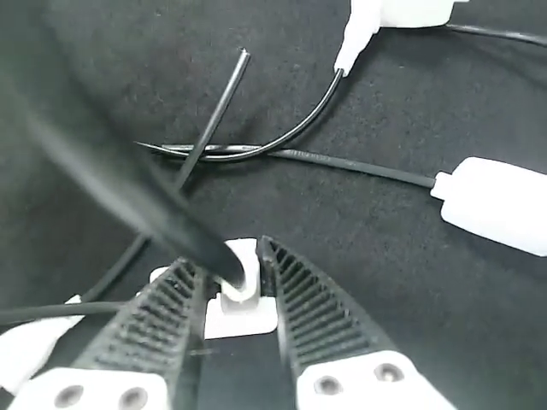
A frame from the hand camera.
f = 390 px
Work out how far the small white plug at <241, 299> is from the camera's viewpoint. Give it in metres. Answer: Maybe 0.122 m.
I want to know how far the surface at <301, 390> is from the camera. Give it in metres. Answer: Depth: 0.074 m.
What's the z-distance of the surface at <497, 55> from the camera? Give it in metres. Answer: Approximately 0.205 m.
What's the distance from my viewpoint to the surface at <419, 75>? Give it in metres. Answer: The depth is 0.200 m.
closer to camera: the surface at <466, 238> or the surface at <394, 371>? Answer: Should be the surface at <394, 371>.
